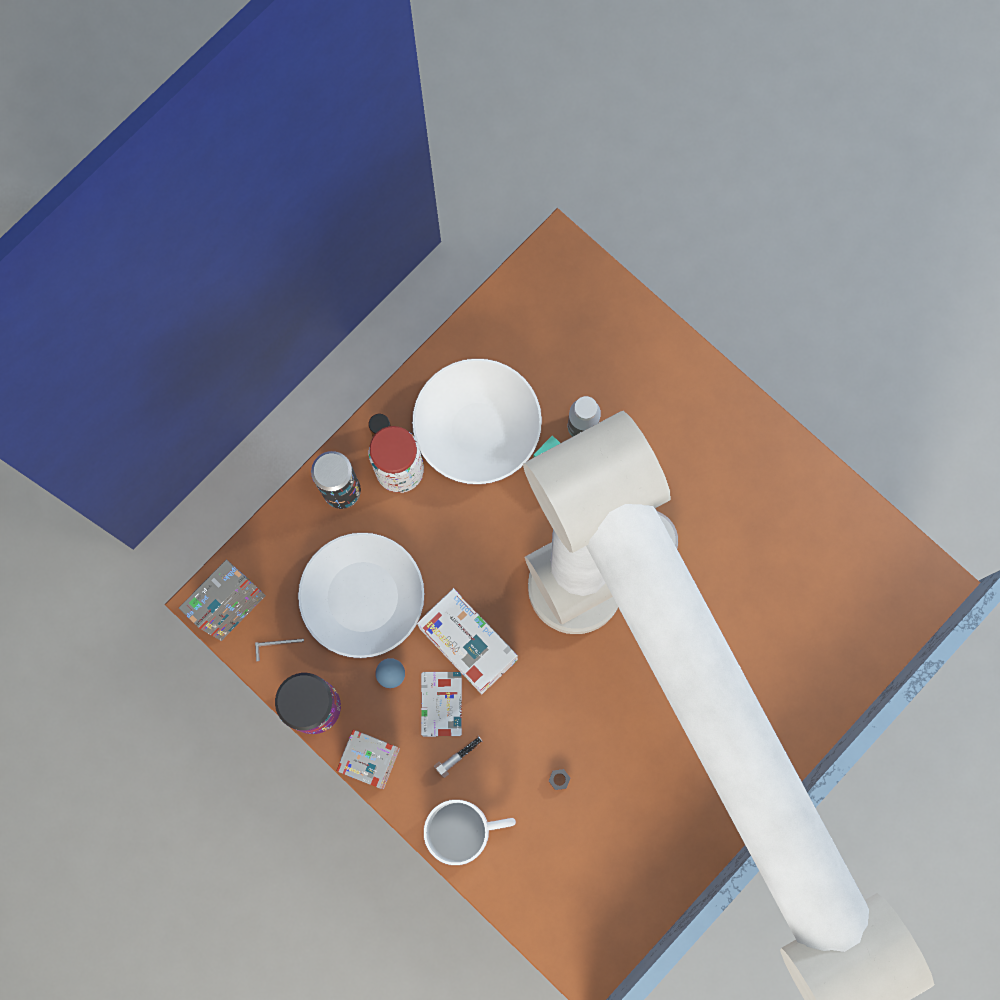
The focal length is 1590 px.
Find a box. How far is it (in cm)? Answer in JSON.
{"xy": [368, 759], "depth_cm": 205.5}
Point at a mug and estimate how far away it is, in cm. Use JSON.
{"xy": [458, 831], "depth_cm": 210.7}
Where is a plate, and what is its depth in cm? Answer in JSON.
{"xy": [361, 595], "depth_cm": 216.8}
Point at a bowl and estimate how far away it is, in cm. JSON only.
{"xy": [477, 421], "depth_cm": 221.4}
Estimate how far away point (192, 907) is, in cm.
276.4
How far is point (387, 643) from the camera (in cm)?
214.0
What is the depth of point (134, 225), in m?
1.949
